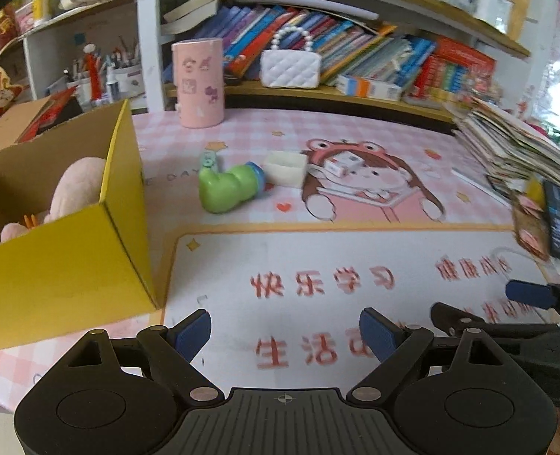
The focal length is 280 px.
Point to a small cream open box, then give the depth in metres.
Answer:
[285, 170], 0.336 metres

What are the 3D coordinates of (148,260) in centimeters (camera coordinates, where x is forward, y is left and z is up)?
(24.6, 12.7, -3.0)

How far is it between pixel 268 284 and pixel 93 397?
0.658 ft

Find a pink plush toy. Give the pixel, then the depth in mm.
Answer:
(77, 190), 225 mm

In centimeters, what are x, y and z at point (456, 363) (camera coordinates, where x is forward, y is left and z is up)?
(6.2, -5.2, -3.9)

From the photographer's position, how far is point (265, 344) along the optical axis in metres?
0.20

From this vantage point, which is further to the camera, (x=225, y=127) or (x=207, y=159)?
(x=225, y=127)

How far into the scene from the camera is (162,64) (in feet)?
1.57

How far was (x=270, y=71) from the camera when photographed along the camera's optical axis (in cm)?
52.0

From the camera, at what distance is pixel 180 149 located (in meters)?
0.41

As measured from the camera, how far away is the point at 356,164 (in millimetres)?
387

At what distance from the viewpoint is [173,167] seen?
1.232 ft

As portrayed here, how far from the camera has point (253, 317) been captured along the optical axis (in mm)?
220

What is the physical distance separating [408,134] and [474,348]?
1.880ft

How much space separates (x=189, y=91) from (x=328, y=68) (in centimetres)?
33.3

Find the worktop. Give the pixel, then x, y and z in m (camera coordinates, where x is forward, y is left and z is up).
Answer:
(248, 123), at (0.495, 0.060, 0.196)

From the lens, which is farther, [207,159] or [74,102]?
[74,102]

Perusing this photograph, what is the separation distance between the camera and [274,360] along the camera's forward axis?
0.635ft

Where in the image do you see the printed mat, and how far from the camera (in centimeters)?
[323,257], 27.2 centimeters

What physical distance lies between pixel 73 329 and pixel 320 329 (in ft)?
0.72

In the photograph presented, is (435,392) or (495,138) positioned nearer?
(435,392)
